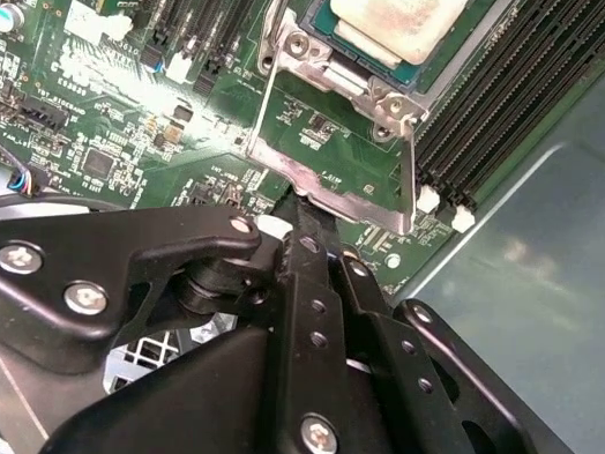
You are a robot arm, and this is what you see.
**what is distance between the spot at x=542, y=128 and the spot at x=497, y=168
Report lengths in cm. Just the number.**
2.4

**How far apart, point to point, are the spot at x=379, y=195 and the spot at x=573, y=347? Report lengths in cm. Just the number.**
9.7

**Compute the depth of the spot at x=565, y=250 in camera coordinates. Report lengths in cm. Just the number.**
17.5

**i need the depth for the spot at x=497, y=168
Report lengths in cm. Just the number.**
20.6

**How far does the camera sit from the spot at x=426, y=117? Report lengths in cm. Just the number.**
19.1

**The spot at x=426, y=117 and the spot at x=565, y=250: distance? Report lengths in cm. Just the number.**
7.3

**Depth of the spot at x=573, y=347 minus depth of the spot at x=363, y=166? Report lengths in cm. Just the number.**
-5.1

